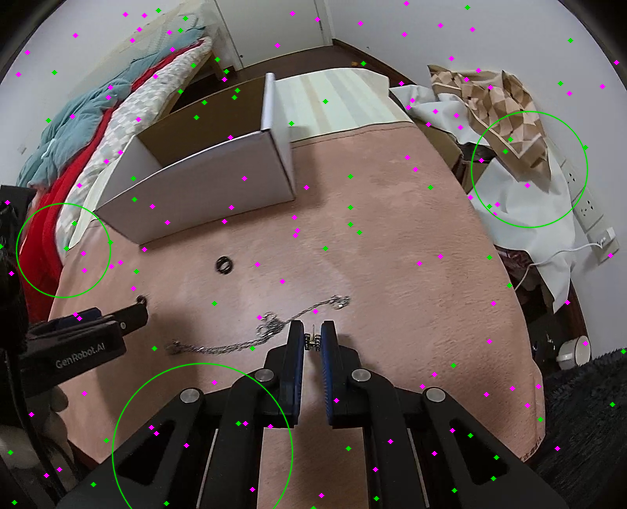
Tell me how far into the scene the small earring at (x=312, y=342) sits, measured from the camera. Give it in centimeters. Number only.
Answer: 13
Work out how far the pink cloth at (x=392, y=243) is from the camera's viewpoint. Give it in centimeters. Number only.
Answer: 16
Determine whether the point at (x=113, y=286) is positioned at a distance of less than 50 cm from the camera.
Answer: Yes.
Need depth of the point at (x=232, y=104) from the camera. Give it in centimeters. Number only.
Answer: 20
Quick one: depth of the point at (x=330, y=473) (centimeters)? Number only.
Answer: 11
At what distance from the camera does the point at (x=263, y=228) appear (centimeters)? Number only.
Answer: 19
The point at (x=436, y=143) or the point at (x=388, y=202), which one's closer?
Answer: point at (x=388, y=202)
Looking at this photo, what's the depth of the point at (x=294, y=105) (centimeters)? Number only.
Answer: 26
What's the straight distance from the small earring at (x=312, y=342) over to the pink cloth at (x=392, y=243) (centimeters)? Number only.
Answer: 9
